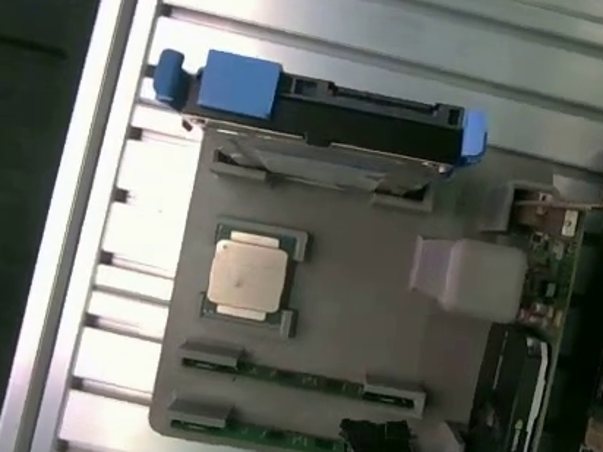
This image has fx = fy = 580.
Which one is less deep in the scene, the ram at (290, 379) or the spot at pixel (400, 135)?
The spot at pixel (400, 135).

